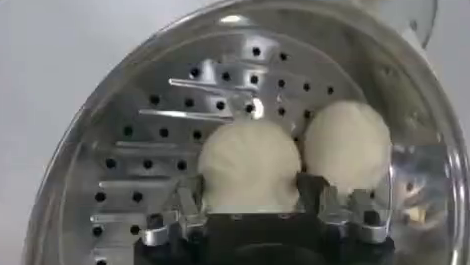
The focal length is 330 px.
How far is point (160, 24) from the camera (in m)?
0.40
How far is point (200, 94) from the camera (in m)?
0.25
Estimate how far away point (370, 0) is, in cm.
46.2
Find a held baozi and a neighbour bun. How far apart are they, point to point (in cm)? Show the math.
Held baozi: pixel (248, 159), depth ≈ 19.0 cm
Neighbour bun: pixel (346, 143), depth ≈ 25.2 cm
Difference across the image ≈ 7.7 cm
Depth difference = 25.2 − 19.0 = 6.2 cm
Distance = √(difference across the image² + depth difference²) = √(7.7² + 6.2²) = 9.9 cm
